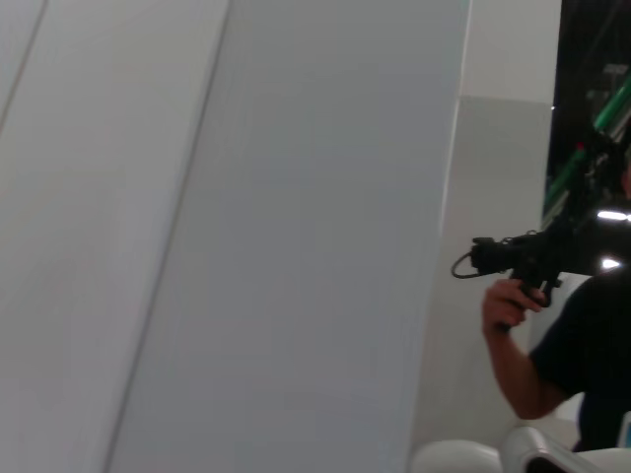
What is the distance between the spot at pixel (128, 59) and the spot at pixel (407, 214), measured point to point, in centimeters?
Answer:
40.8 cm
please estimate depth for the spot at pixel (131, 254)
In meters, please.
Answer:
0.779 m
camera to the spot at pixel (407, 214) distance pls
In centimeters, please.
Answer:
82.7 cm
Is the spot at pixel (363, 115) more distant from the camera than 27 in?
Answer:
yep
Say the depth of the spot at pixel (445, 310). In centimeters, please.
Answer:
153.7 cm
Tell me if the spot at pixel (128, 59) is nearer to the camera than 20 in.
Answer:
nope
